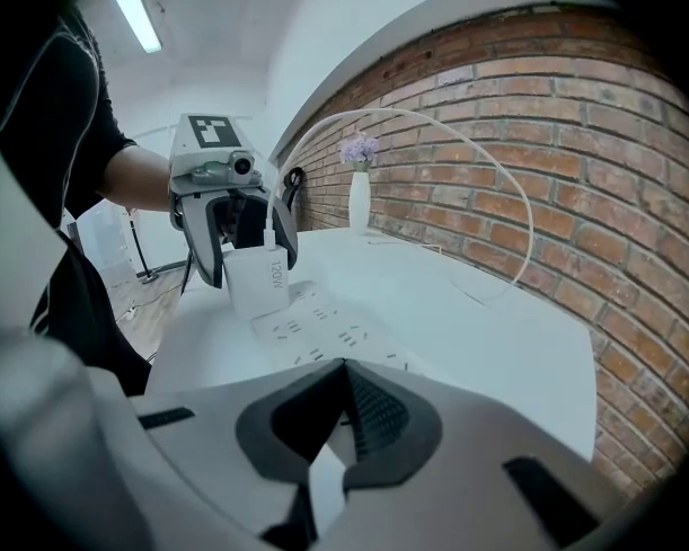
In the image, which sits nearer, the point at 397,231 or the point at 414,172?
the point at 414,172

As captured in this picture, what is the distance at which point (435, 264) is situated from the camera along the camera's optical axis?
1.250 ft

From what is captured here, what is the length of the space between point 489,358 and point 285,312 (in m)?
0.241

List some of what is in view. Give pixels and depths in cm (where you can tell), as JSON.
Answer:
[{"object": "flat strip", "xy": [320, 329]}, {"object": "boxy white charger", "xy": [257, 280], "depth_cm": 15.2}]

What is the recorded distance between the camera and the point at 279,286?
0.170 m

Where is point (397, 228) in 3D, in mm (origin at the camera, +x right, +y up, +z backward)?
(191, 171, -589)

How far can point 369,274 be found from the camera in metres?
0.327

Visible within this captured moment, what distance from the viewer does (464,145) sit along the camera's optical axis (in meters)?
0.313

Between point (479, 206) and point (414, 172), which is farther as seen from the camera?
point (414, 172)

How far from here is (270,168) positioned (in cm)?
207.6

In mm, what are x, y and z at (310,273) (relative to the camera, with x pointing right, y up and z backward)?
(-66, 4, -326)

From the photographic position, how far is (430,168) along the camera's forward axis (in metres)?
0.417

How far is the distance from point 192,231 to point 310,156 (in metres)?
1.327

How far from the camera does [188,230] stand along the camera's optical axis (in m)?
0.110

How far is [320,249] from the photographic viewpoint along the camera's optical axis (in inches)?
18.03

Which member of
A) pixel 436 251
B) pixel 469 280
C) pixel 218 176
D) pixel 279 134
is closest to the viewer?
pixel 218 176

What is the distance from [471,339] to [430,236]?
0.376 metres

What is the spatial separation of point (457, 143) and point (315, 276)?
0.485 metres
